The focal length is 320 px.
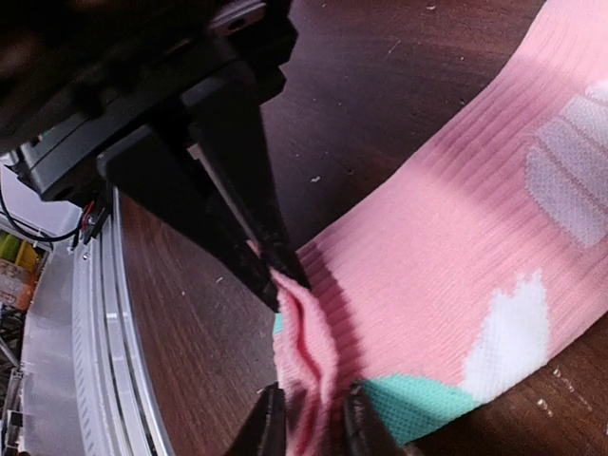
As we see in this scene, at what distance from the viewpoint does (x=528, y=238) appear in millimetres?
76

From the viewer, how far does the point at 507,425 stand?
2.59 inches

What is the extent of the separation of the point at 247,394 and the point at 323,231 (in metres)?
0.077

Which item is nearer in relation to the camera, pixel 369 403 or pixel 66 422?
pixel 369 403

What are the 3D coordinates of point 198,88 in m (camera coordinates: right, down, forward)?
(-0.029, -0.036, 0.076)

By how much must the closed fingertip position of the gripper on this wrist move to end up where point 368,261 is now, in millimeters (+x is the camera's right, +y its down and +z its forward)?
(19, -42, 18)

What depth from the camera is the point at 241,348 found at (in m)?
0.135

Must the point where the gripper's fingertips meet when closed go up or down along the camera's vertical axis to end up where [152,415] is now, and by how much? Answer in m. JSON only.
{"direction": "down", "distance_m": 0.058}

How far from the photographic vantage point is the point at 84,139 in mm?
70

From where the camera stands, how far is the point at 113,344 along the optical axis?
8.35 inches

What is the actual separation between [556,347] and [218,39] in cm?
12.3

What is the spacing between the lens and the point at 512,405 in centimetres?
6.8

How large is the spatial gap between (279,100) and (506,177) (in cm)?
15.9

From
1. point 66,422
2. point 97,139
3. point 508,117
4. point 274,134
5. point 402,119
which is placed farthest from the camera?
point 66,422

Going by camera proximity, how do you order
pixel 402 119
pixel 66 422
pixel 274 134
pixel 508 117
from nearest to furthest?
pixel 508 117
pixel 402 119
pixel 274 134
pixel 66 422

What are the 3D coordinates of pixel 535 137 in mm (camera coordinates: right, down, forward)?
(75, -29, 86)

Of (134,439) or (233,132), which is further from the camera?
(134,439)

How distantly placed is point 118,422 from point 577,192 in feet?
0.900

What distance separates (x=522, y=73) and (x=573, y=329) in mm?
98

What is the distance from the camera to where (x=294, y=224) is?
5.79 inches

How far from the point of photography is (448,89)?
0.412 ft

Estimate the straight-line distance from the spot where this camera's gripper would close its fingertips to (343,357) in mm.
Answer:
16

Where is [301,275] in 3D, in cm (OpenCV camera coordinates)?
(-0.2, 1.7, 10.8)

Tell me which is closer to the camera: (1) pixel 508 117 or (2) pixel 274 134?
(1) pixel 508 117

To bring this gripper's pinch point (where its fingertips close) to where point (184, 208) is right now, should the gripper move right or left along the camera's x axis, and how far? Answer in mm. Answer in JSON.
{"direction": "left", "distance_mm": 36}

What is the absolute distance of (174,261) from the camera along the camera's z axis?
201 mm
